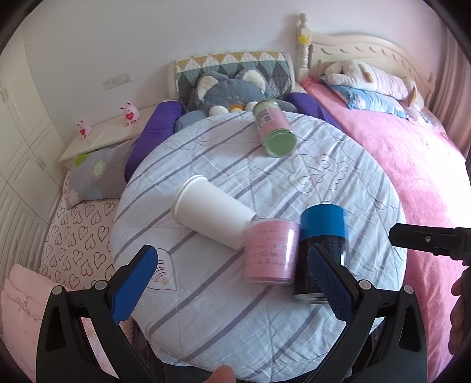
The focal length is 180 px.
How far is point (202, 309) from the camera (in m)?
0.190
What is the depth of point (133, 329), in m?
0.433
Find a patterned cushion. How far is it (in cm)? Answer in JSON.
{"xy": [272, 63], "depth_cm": 85.2}
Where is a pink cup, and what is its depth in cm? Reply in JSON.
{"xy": [270, 242], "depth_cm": 18.7}
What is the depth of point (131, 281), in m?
0.074
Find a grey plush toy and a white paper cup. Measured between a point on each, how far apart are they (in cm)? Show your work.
Grey plush toy: at (218, 93), depth ≈ 83.6 cm
White paper cup: at (202, 206), depth ≈ 21.8 cm
Gap across the image ≈ 53.5 cm
Depth gap = 83.6 - 21.8 = 61.8 cm
Total distance = √(gap across the image² + depth gap²) = √(53.5² + 61.8²) = 81.7 cm
